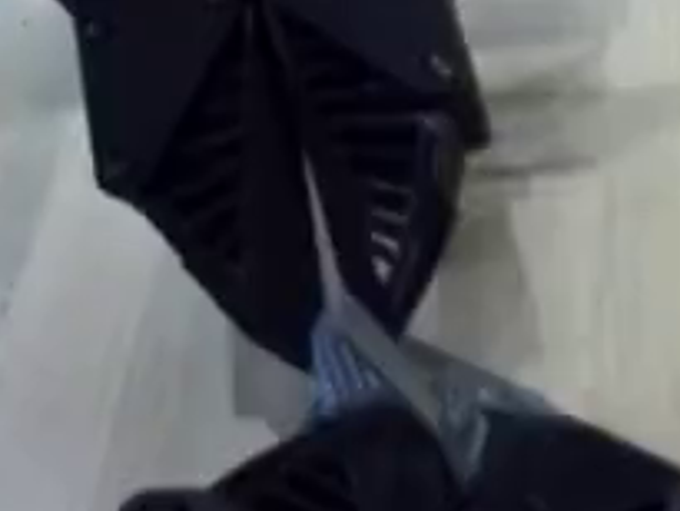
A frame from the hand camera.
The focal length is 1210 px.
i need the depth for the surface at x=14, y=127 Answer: approximately 44.1 cm
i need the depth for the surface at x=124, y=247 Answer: approximately 39.7 cm
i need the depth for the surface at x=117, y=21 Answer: approximately 28.8 cm
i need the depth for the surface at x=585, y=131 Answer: approximately 38.4 cm
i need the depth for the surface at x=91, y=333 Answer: approximately 37.9 cm
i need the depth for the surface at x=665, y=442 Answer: approximately 31.3 cm
